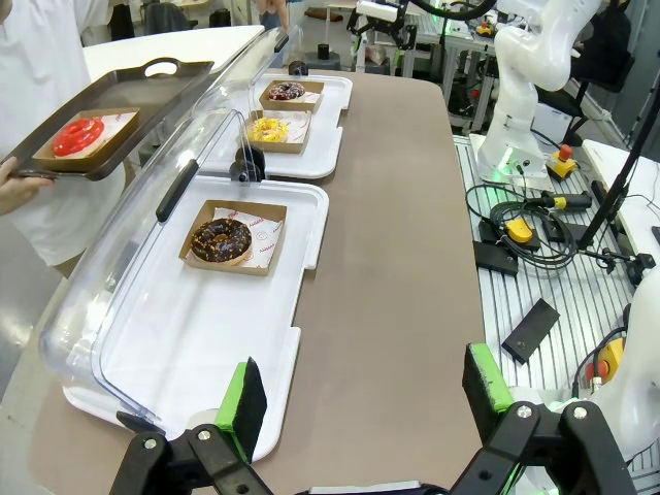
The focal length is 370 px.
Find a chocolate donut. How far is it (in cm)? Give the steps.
Location: (223, 241)
Edge pixels: (192, 241), (251, 241)
Size in pixels = 251 - 192 = 59 px
Actual size ≈ 9.0 cm
Depth = focal length · actual size / size in pixels = 370 · 9.0 / 59 = 56.4 cm
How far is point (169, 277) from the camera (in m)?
0.536
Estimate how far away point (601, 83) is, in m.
2.008
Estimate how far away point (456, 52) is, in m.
1.988
